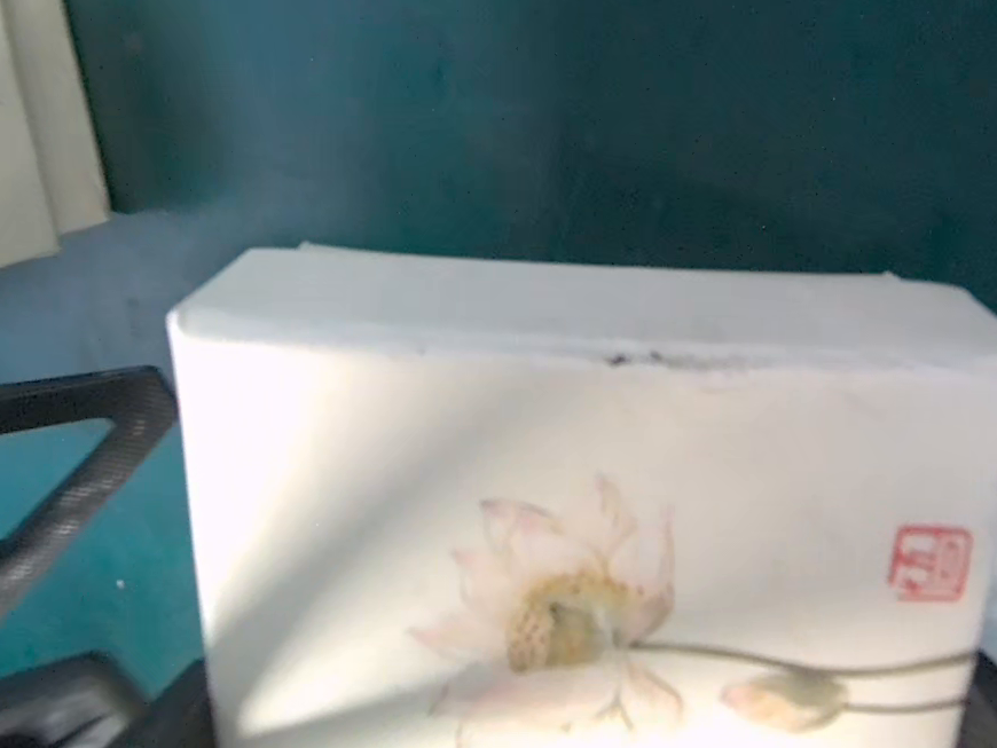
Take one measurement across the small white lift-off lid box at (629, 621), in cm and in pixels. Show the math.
Physical size ≈ 8.3 cm
Endpoints: (203, 621), (982, 621)
Size in pixels = 982 - 203 = 779 px
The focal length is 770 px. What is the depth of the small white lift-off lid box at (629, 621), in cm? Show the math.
Distance from the camera = focal length × physical size / size in pixels = 770 × 8.3 / 779 = 8.2 cm
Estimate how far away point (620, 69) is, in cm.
12.7
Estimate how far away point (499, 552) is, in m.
0.08
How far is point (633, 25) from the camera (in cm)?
12.4
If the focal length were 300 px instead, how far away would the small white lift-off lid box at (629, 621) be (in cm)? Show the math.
Distance from the camera = focal length × physical size / size in pixels = 300 × 8.3 / 779 = 3.2 cm
